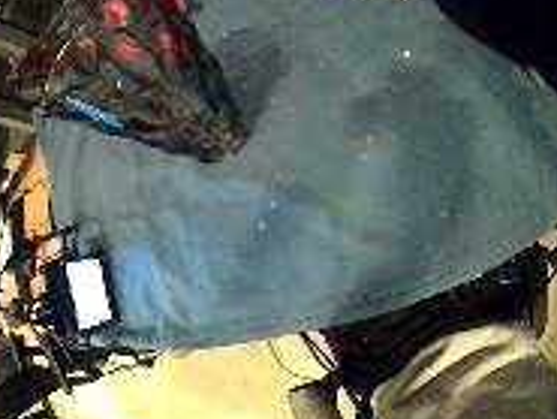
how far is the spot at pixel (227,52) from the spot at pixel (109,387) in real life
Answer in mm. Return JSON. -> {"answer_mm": 2632}
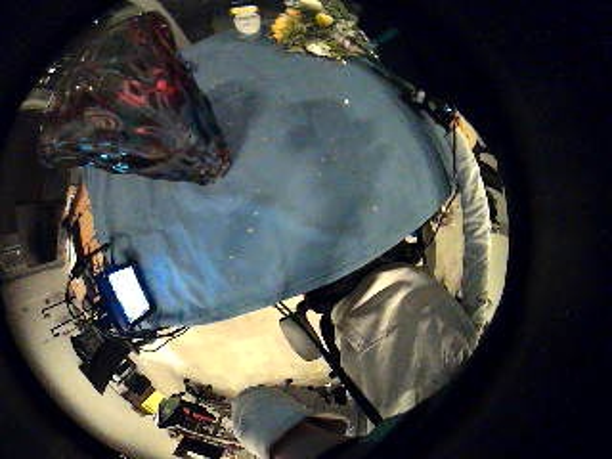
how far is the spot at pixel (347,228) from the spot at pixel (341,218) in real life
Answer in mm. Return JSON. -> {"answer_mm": 20}
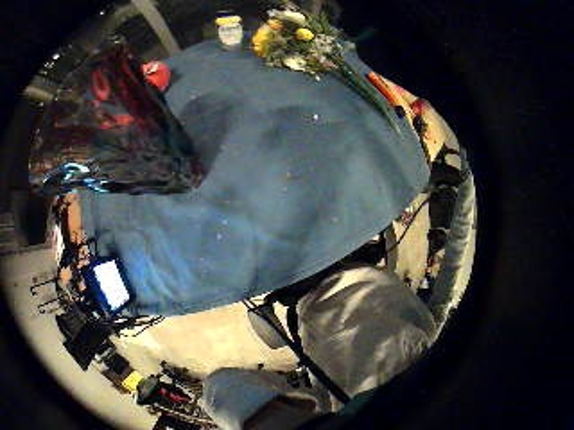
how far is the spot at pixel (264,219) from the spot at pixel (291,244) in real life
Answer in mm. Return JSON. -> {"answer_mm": 71}
